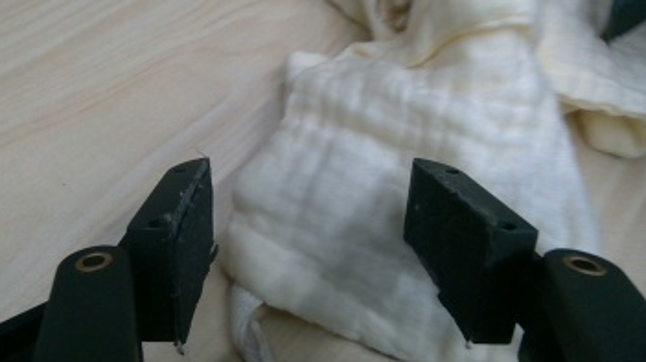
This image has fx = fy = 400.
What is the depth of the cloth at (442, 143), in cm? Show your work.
Actual size: about 8.1 cm
Endpoints: (288, 79), (587, 203)
Apparent size = sqrt((587 - 288)^2 + (203 - 79)^2) = 324 px
Distance from the camera = focal length * actual size / apparent size = 400 * 8.1 / 324 = 10.0 cm
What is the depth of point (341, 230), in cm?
9.4
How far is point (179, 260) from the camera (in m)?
0.071
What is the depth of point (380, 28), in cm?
14.6
